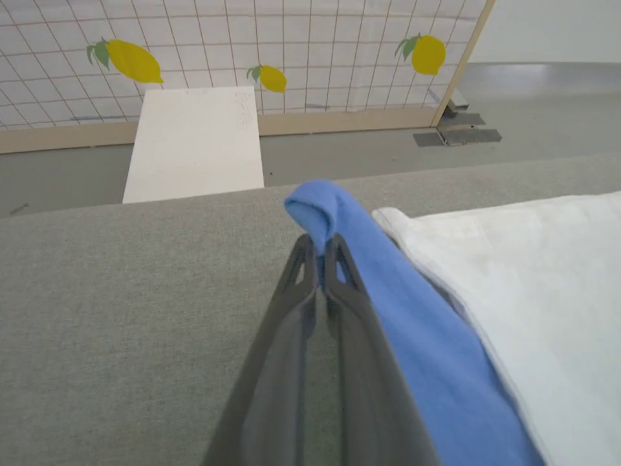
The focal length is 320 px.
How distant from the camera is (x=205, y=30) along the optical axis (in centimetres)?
54.2

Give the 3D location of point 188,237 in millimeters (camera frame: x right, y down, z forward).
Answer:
(-85, 3, 219)

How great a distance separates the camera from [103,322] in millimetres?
186

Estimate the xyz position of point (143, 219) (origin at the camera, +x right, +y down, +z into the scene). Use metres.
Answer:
(-0.121, -0.010, 0.227)

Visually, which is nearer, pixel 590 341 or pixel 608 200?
pixel 590 341

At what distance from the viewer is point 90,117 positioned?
0.65 metres

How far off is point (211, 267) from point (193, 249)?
20 millimetres

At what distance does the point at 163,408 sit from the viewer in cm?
16.2

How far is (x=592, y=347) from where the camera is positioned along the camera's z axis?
183 millimetres

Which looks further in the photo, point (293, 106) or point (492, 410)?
point (293, 106)

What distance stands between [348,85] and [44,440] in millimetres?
688

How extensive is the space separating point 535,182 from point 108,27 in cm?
66.1

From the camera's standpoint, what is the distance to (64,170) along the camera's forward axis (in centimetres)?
70.2

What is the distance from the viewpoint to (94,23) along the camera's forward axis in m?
0.50

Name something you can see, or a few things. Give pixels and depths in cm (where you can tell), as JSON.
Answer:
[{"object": "lemon-patterned tiled wall", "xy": [188, 44]}, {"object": "blue sleeve", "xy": [407, 303]}, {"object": "white board", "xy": [194, 142], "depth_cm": 54.7}]

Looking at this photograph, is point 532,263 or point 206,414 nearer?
point 206,414

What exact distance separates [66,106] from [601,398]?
881 mm

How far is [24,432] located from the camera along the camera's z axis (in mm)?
155
